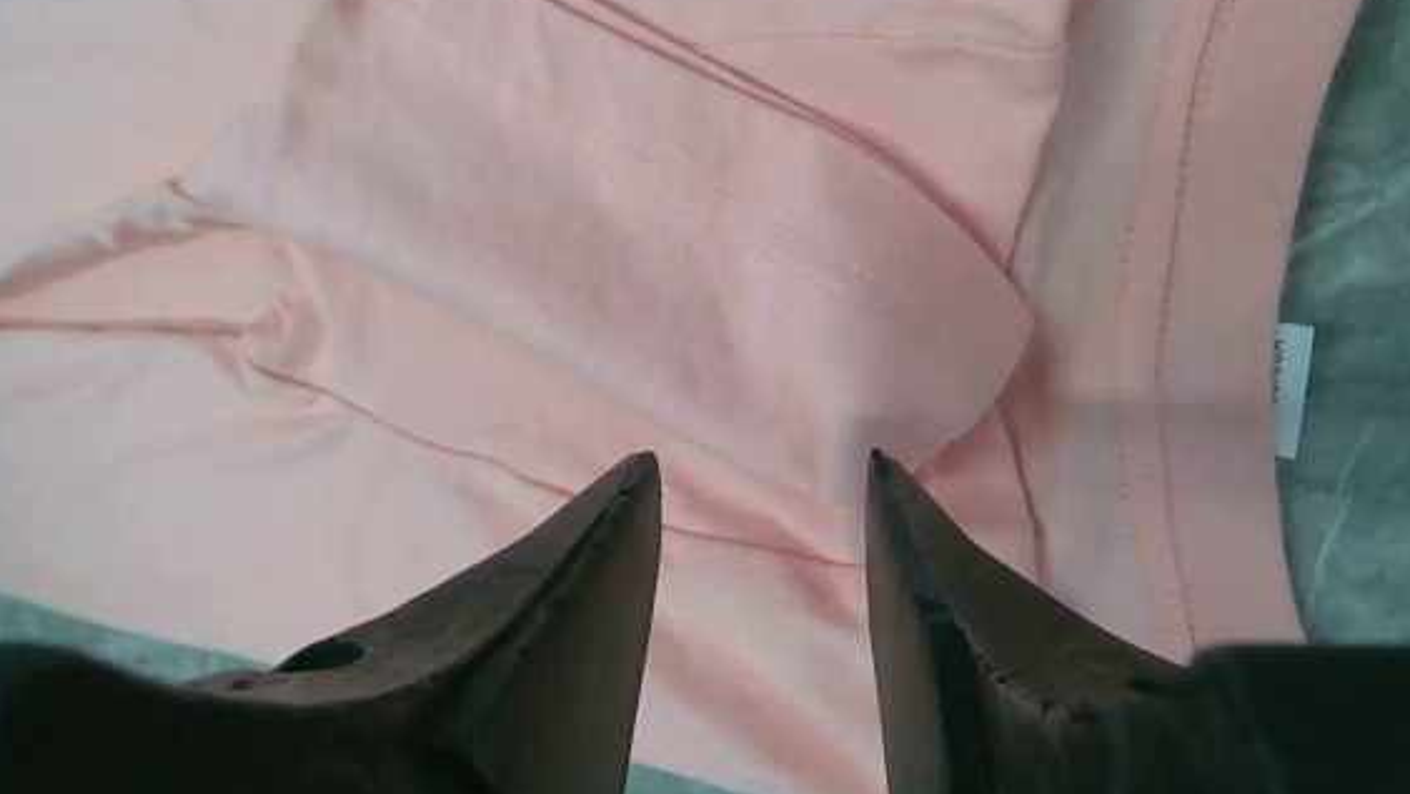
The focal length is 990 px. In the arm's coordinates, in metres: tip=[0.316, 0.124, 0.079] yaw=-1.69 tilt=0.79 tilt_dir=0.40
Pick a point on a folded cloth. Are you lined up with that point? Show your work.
Folded cloth: at (725, 214)
Going straight down, the gripper lands at: (856, 420)
Gap right in the picture ≈ -0.032 m
Gap up in the picture ≈ 0.037 m
Picture right, in the arm's axes = (cos(yaw), sin(yaw)) = (cos(-1.69), sin(-1.69)) = (-0.119, -0.993)
Picture up, in the arm's axes = (-sin(yaw), cos(yaw)) = (0.993, -0.119)
Move = gap right * picture right + gap up * picture up = -0.032 * (-0.119, -0.993) + 0.037 * (0.993, -0.119) = (0.041, 0.027) m
Goal = tip + move = (0.316, 0.124) + (0.041, 0.027) = (0.357, 0.151) m
Length of the move = sqrt(0.041^2 + 0.027^2) = 0.049 m
Lined up (within 0.02 m)? 0.049 >= 0.02, so no
